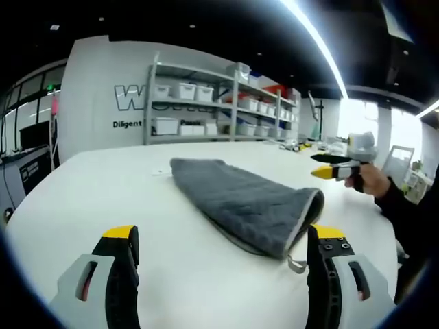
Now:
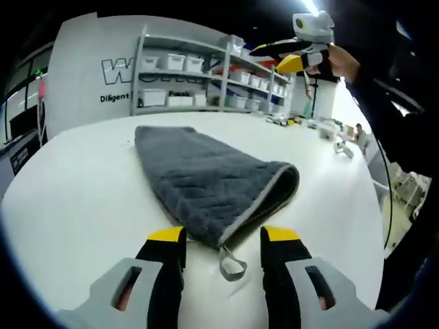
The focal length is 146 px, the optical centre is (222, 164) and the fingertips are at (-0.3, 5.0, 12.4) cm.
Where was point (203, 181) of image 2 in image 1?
[258, 209]
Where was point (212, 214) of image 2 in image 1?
[273, 232]
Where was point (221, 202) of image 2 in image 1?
[276, 223]
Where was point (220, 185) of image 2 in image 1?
[271, 210]
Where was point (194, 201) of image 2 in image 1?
[257, 225]
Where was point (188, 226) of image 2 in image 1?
[256, 243]
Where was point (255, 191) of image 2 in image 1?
[298, 212]
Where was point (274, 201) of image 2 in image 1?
[309, 219]
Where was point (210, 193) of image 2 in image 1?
[266, 217]
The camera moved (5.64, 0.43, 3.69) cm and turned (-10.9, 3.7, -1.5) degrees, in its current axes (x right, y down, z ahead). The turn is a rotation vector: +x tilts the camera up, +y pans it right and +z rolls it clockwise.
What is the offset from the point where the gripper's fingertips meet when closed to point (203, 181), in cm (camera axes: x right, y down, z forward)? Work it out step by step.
In image 1: (258, 209)
Lens distortion: small
Corrected for the turn = (258, 209) rotated by (10.9, -3.7, 1.5) degrees = (246, 180)
Disparity in x = 246 − 203 = 43 px
Pixels from centre = 246 − 222 = 24 px
Depth = (focal length × move right − pixels from centre × move ahead) ÷ disparity = (146 × 5.64 − 24 × 3.69) ÷ 43 = (823.44 − 88.56) ÷ 43 = 734.88 ÷ 43 = 17.1 cm
Right of the camera = (x − centre x) × depth ÷ focal length = (203 − 222) × 17.1 ÷ 146 = -2.2 cm
Down from the camera = (y − centre y) × depth ÷ focal length = (181 − 164) × 17.1 ÷ 146 = 2.0 cm
Offset = (right, down, depth) − fingertips = (-2.2, 2.0, 17.1) − (-0.3, 5.0, 12.4) = (-1.9, -3.0, 4.7) cm
Is that point where the fingertips would close? no
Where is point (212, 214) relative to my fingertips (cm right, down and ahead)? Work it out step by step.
In image 1: (273, 232)
Lens distortion: too large to triangulate
Depth ≈ 13.2 cm
Right of the camera ≈ -0.9 cm
Down from the camera ≈ 4.7 cm
Offset = (right, down, depth) − fingertips = (-0.9, 4.7, 13.2) − (-0.3, 5.0, 12.4) = (-0.6, -0.3, 0.8) cm
Is that point where the fingertips would close? maybe
